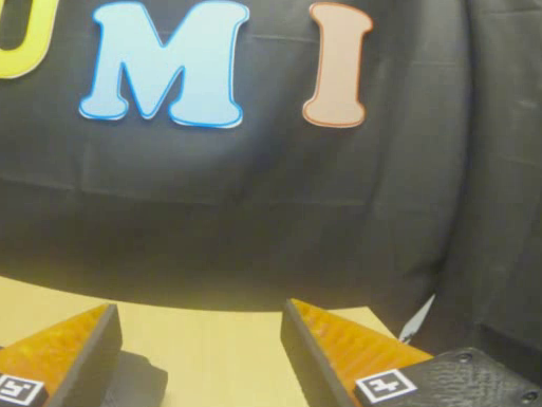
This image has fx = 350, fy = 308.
Q1. Would the counter at (223, 398) be more than 10 in from the camera in this shot? (Y/N)
A1. Y

Q2. distance the counter at (223, 398) and the spot at (21, 117)
Report lengths in inches. Tell me briefly.
A2. Looks like 27.7 in.

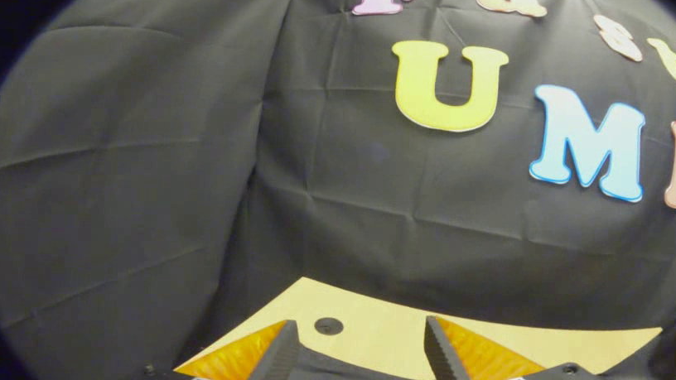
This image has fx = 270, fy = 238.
Q3. Would the spot at (158, 68) be more than 20 in from the camera in this shot? (Y/N)
A3. Y

Q4. distance the spot at (171, 223) and the spot at (430, 219)
Report lengths in inches. Tell me briefly.
A4. Looks like 35.0 in.

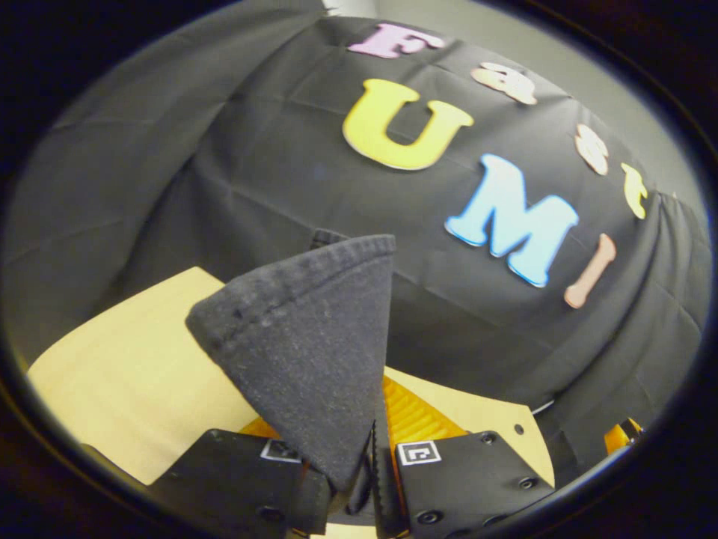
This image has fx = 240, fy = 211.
Q5. Would the spot at (502, 155) be more than 50 in from the camera in this shot? (Y/N)
A5. N

Q6. distance the spot at (502, 155) and the spot at (482, 240)
Report lengths in inches. Tell me briefly.
A6. Looks like 12.6 in.

